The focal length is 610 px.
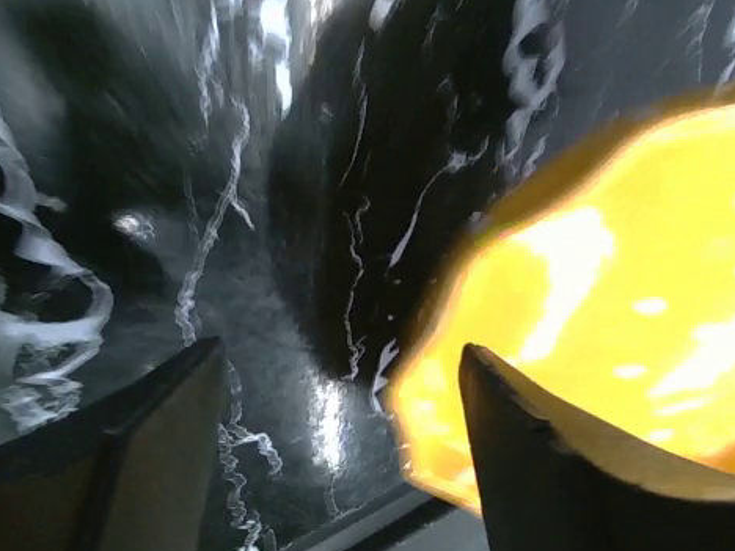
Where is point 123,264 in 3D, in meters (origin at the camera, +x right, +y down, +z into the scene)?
(-0.058, -0.003, 0.144)

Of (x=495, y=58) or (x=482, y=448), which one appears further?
(x=495, y=58)

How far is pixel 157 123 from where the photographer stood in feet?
0.439

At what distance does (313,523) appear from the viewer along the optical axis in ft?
0.803

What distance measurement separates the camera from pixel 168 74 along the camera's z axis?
13.0 cm

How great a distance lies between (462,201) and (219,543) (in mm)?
148

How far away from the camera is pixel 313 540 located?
0.251 meters

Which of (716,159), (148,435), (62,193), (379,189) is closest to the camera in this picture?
(148,435)

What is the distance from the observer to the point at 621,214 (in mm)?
162

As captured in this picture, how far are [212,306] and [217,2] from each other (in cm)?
7.7

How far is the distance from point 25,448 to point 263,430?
0.417ft

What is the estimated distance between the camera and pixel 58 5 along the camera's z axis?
11.3 centimetres

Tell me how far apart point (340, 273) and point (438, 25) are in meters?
0.076

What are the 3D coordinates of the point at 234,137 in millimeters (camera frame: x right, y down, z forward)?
(-32, -33, 147)

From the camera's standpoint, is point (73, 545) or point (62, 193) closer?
point (73, 545)

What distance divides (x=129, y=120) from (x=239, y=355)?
0.077 m

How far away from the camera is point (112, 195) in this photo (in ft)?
0.444

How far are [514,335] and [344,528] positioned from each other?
0.128m

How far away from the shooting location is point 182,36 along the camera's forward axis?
129mm

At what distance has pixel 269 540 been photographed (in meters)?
0.232

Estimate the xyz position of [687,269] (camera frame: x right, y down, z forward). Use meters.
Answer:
(0.096, -0.002, 0.186)

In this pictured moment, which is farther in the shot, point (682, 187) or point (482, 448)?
point (682, 187)

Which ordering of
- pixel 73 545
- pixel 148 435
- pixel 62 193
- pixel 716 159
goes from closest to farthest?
pixel 73 545
pixel 148 435
pixel 62 193
pixel 716 159
